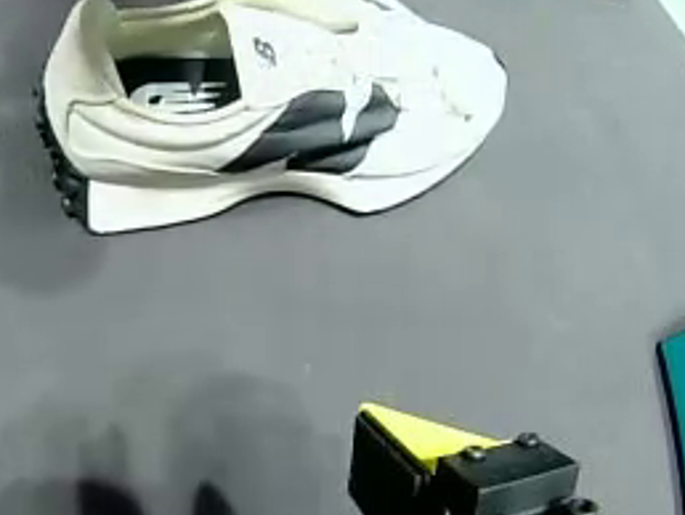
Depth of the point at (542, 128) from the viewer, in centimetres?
42.2 centimetres
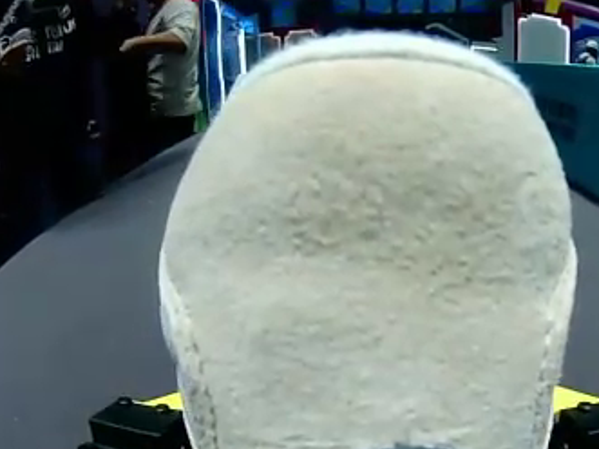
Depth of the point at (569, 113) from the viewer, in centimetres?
34.2 centimetres
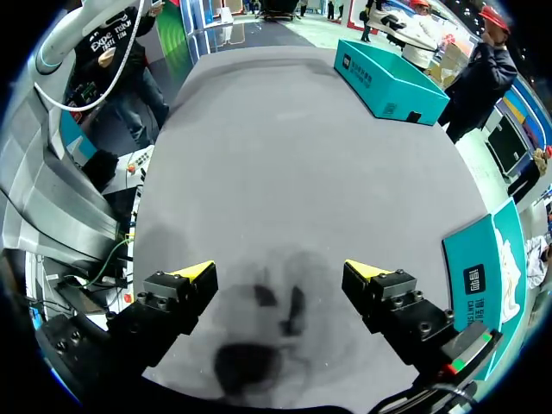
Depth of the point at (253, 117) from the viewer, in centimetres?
41.6 centimetres
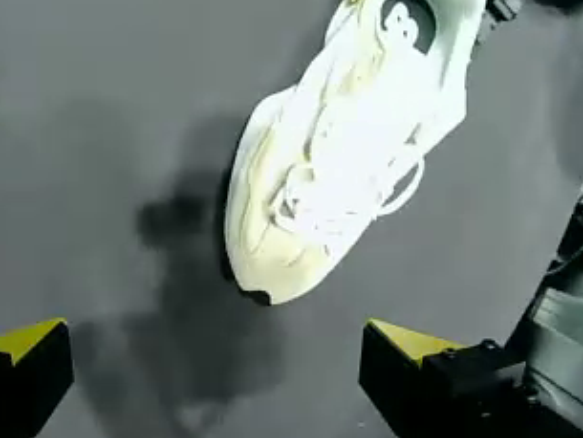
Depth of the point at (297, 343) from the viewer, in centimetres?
35.7 centimetres
